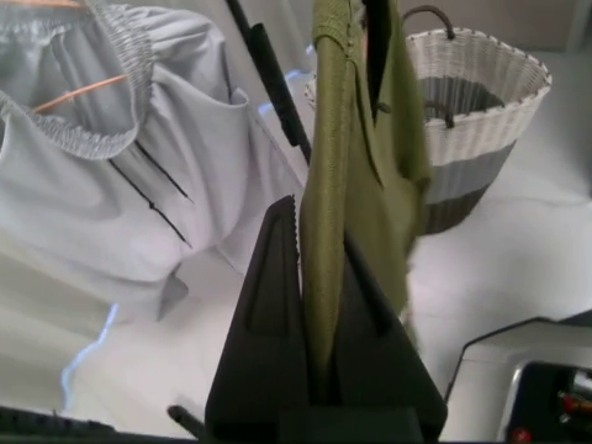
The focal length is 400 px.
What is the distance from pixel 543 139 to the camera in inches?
51.14

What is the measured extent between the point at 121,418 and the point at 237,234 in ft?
2.857

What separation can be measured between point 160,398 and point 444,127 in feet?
3.643

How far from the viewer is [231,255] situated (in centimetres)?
85.0

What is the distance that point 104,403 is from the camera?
4.166ft

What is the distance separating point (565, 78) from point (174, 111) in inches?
56.81

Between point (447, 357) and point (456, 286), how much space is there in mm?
198

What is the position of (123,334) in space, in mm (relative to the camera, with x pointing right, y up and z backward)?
(-621, -410, -1394)

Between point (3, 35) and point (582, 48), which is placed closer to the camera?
point (3, 35)

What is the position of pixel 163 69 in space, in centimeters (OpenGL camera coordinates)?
(-14.9, 17.1, -43.9)

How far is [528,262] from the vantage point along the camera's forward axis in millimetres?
1116

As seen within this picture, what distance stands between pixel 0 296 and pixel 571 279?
1.551m

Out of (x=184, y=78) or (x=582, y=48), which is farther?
(x=582, y=48)

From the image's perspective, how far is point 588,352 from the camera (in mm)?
745

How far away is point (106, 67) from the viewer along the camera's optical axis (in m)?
0.460

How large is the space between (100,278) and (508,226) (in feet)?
3.546

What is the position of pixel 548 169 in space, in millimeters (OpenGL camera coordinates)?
(749, 155, -1241)

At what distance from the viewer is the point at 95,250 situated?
66.9cm

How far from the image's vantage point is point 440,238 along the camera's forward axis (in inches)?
48.40

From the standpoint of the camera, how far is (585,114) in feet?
4.275

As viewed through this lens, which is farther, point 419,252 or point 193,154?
point 419,252

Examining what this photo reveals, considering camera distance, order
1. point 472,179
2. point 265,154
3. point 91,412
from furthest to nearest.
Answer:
point 91,412 → point 472,179 → point 265,154

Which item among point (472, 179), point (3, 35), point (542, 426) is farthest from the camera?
point (472, 179)
